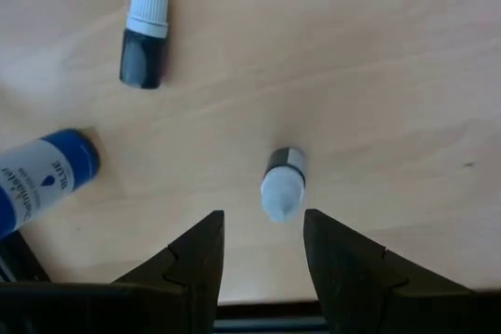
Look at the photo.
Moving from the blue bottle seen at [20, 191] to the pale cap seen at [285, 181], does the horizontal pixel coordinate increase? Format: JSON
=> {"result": "yes"}
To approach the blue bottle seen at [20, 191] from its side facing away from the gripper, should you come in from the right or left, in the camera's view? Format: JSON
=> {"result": "left"}
